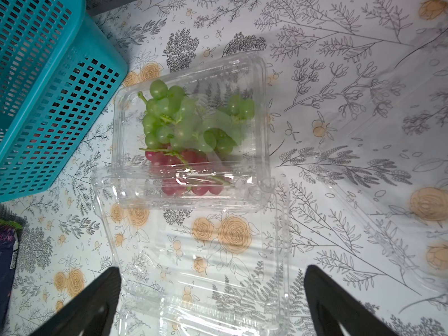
> How far sideways must you move the gripper to be aligned with the container at x=216, y=96, in m?
Close to 0.006 m right.
> What lateral correction lines the TCP up with the teal basket at x=55, y=50, in m?
I'd say 0.181 m left.
> How far away from the viewer does the container at x=216, y=96 sit, in m?
The camera is 0.244 m from the container at x=216, y=96.
